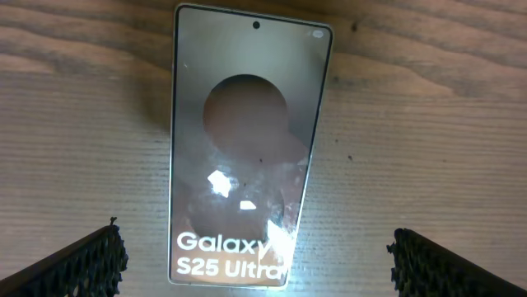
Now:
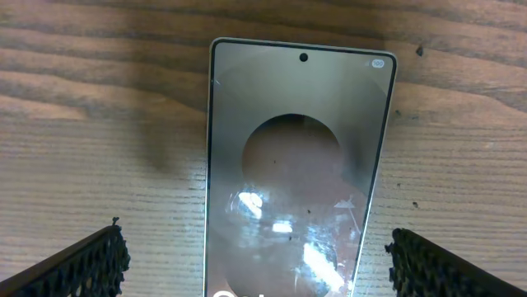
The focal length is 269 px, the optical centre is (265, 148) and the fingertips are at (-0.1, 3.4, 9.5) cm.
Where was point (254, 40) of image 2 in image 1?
[213, 7]
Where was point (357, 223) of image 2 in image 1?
[301, 171]
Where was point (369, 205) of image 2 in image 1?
[310, 158]
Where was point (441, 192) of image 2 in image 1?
[371, 148]
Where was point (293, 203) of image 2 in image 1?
[248, 154]
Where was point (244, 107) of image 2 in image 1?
[204, 68]
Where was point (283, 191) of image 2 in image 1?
[240, 143]
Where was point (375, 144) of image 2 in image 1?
[316, 105]
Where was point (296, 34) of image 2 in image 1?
[251, 4]
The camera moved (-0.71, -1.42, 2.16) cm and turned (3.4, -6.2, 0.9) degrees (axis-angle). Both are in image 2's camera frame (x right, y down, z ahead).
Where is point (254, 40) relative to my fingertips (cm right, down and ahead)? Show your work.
Match in image 1: (213, 7)
Lens distortion: small, but the parallax is too slight for a reliable depth
Estimated depth: about 11.6 cm
Right of the camera = (x - centre x) * depth / focal length = (254 - 265) * 11.6 / 269 = -0.5 cm
Down from the camera = (y - centre y) * depth / focal length = (40 - 148) * 11.6 / 269 = -4.7 cm
From the fingertips = (right, down, depth) - fingertips = (-0.5, -4.7, 11.6) - (-0.1, 3.4, 9.5) = (-0.4, -8.1, 2.1) cm
Between the fingers? no
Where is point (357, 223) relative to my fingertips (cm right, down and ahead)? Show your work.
Match in image 1: (301, 171)
Lens distortion: small
With the camera's turn undone = (301, 171) rotated by (-3.4, 6.2, -0.9) degrees = (332, 187)
Parallax in y = 187 - 223 = -36 px
Pixels from centre = 187 - 148 = 39 px
Depth = (focal length * move down - pixels from centre * move ahead) / parallax = (269 * (-1.42) - 39 * 2.16) / (-36) = (-381.98 - 84.24) / (-36) = -466.22 / (-36) = 13.0 cm
Right of the camera = (x - centre x) * depth / focal length = (357 - 265) * 13.0 / 269 = 4.4 cm
Down from the camera = (y - centre y) * depth / focal length = (223 - 148) * 13.0 / 269 = 3.6 cm
From the fingertips = (right, down, depth) - fingertips = (4.4, 3.6, 13.0) - (-0.1, 3.4, 9.5) = (4.5, 0.2, 3.5) cm
Between the fingers? no
